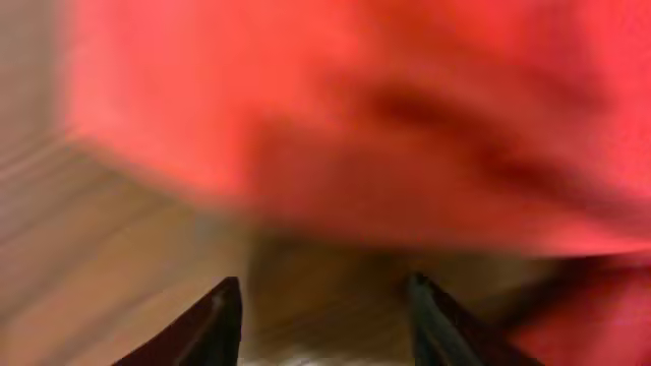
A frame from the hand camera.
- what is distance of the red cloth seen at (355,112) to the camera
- 10.3 cm
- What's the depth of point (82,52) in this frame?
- 12.2 cm
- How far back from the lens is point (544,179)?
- 9.3 cm
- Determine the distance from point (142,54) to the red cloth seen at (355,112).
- 7.9 cm
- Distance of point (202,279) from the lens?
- 11.0 cm
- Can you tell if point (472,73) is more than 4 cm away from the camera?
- yes
